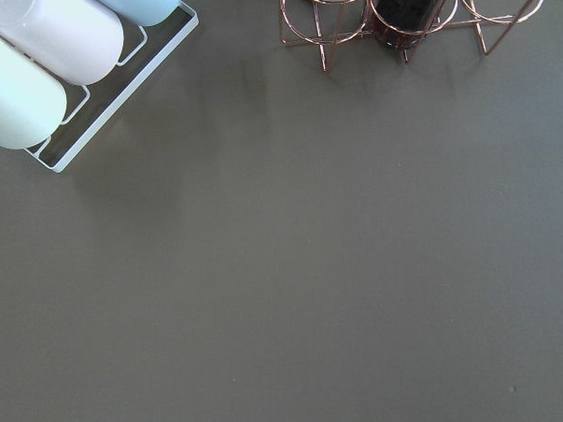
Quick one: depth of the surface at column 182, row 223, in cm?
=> 44
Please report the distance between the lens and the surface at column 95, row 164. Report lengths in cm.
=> 45
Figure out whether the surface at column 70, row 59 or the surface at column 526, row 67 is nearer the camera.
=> surface at column 70, row 59
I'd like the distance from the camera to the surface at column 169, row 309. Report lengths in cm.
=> 42
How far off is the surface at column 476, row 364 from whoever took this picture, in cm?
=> 41
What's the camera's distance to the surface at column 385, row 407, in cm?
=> 40
